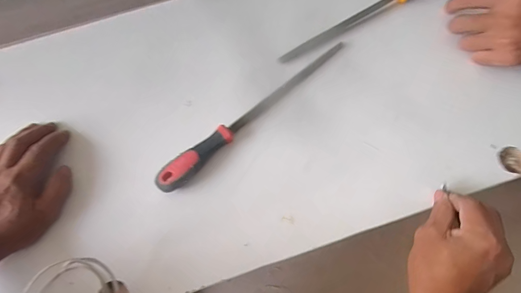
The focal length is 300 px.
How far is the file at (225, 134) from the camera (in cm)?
38.8
